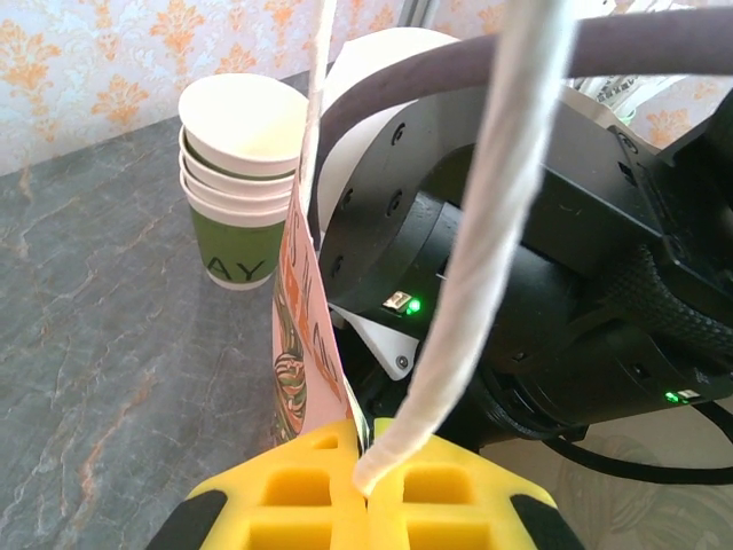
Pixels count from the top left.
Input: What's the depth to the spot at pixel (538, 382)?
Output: 15 centimetres
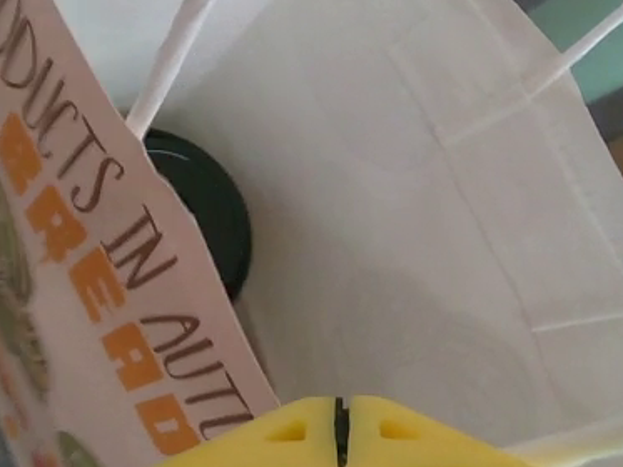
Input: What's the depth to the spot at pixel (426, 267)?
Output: 23 centimetres
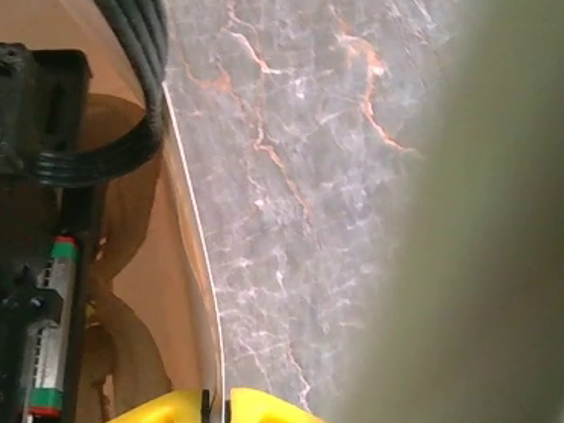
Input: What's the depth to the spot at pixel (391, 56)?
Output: 36 centimetres
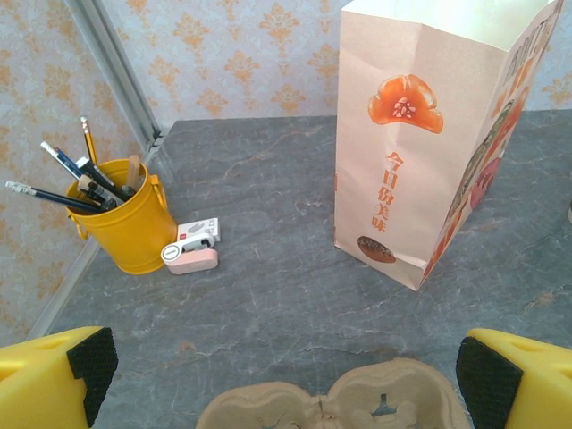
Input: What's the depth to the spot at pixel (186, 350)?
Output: 37 centimetres
